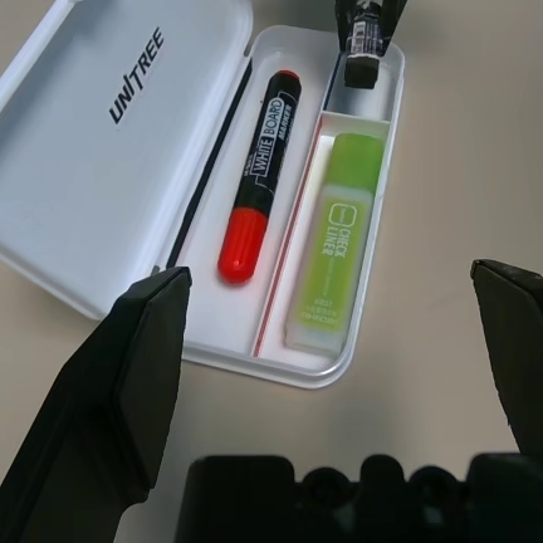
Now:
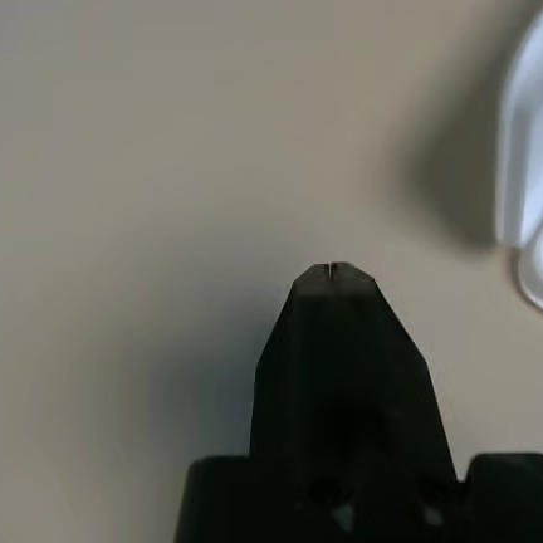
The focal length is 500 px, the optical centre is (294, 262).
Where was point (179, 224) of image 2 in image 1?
out of view
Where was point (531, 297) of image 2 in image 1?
hidden
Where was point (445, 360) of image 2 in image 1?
hidden
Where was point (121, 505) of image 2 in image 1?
out of view
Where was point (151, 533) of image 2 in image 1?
out of view
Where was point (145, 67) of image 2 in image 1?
out of view
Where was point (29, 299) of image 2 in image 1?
out of view
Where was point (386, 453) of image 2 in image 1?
on the gripper
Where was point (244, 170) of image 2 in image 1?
out of view
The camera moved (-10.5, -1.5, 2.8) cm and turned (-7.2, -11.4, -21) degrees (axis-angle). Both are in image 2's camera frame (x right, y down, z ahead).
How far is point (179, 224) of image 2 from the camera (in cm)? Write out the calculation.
Same point in image 1: out of view, so can't triangulate
Depth by eye ≈ 20.1 cm
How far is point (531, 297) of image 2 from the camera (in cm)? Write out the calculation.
Same point in image 1: hidden, so can't triangulate
Depth by eye ≈ 18.7 cm
